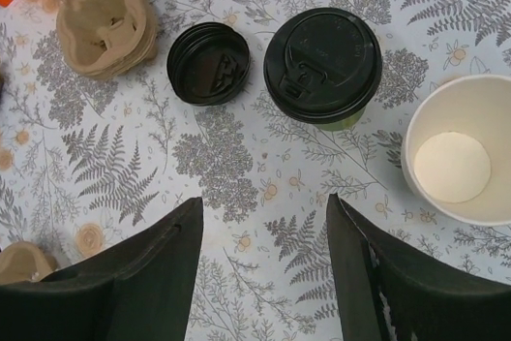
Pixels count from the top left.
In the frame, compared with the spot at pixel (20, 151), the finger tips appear lower.
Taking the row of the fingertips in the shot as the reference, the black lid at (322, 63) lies above it.
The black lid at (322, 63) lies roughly 16 centimeters from the fingertips.
